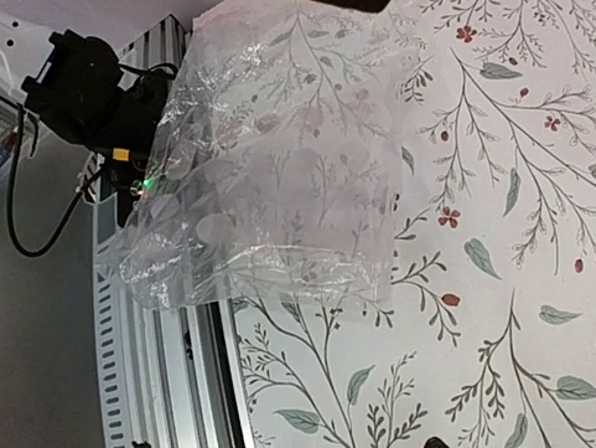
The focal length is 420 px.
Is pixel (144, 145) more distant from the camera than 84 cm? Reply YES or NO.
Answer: NO.
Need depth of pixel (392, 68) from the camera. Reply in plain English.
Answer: It's about 32.8 cm away.
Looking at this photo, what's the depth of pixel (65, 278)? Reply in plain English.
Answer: Roughly 41.8 cm.
